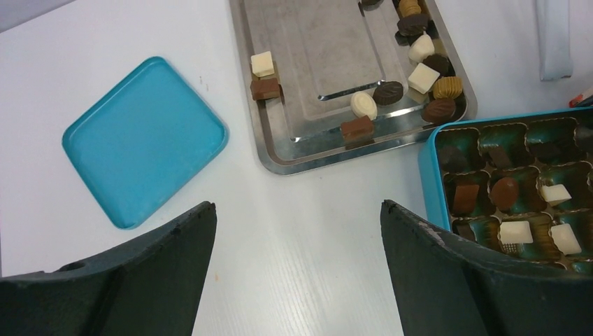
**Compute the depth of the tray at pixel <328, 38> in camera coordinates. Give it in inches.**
about 15.7 in

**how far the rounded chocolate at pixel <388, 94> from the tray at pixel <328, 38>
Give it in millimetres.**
about 118 mm

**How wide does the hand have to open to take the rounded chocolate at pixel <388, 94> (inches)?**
about 1.3 in

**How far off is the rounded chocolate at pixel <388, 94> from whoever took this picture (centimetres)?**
about 35.3 cm

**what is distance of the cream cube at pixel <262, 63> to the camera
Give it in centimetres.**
about 38.7 cm

